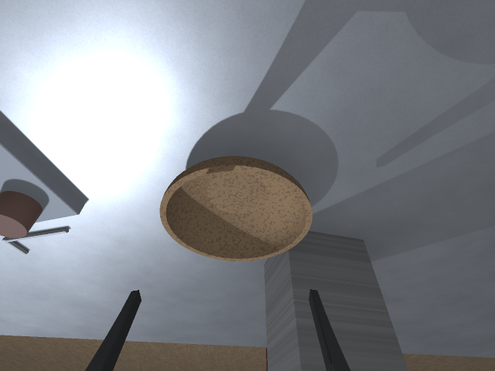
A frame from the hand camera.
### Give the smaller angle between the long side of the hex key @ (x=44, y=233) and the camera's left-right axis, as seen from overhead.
14 degrees

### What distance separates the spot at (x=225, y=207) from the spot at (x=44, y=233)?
13.9 cm

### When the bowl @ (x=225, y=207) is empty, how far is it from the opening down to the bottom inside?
2.2 cm

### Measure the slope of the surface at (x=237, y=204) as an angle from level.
0 degrees

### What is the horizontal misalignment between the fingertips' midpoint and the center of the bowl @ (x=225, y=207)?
1.1 cm

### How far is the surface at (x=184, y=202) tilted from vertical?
51 degrees

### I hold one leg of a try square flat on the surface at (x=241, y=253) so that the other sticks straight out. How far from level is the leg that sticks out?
10 degrees

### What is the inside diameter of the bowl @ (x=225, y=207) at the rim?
7.8 cm

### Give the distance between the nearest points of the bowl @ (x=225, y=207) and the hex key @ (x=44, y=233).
9.2 cm

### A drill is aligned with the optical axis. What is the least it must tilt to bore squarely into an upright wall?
45 degrees

